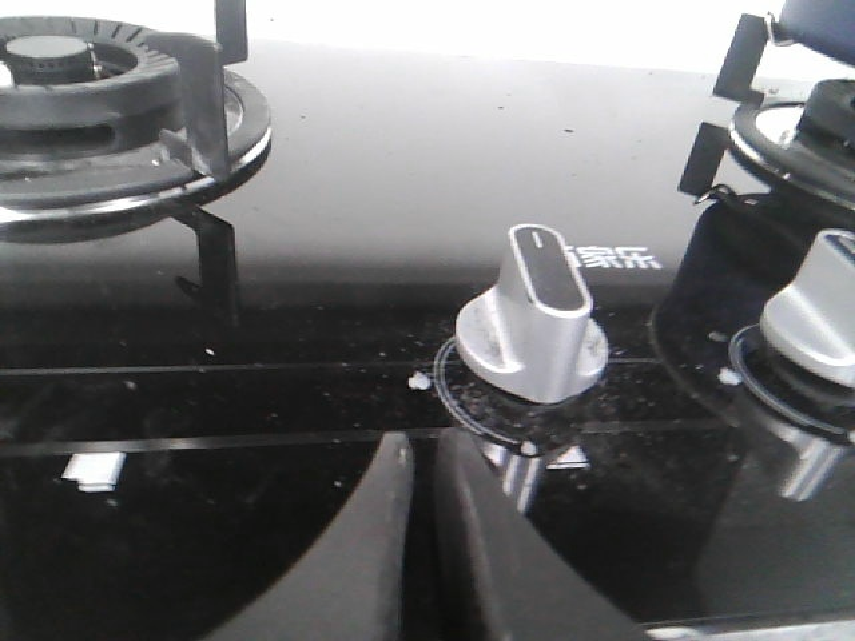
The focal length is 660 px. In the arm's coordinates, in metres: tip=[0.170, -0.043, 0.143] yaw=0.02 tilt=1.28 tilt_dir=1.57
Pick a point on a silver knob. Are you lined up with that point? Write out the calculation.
Silver knob: at (536, 335)
Going straight down, the gripper lands at: (408, 591)
Error right in the image ≈ 0.029 m
Error up in the image ≈ 0.052 m
Image right, in the arm's axes = (cos(yaw), sin(yaw)) = (cos(0.02), sin(0.02)) = (1.000, 0.020)
Image up, in the arm's axes = (-sin(yaw), cos(yaw)) = (-0.020, 1.000)
Move = error right · image right + error up · image up = 0.029 · (1.000, 0.020) + 0.052 · (-0.020, 1.000) = (0.028, 0.053) m
Goal = tip + move = (0.170, -0.043) + (0.028, 0.053) = (0.198, 0.010) m
Distance to move = √(0.028² + 0.053²) = 0.060 m
Lined up (within 0.02 m)? 0.060 ≥ 0.02, so no
